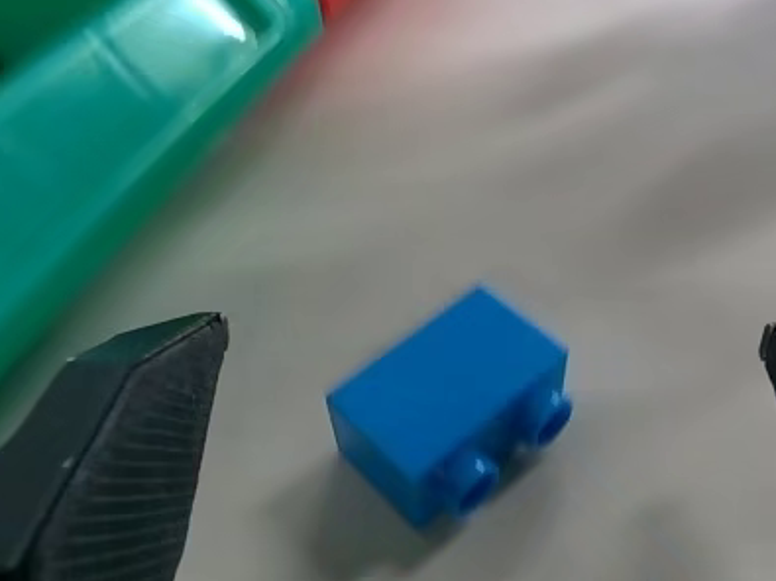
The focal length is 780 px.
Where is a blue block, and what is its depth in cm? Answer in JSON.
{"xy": [464, 397], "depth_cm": 10.8}
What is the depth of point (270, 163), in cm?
17.9
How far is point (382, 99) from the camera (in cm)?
19.4
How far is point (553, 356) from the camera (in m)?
0.11
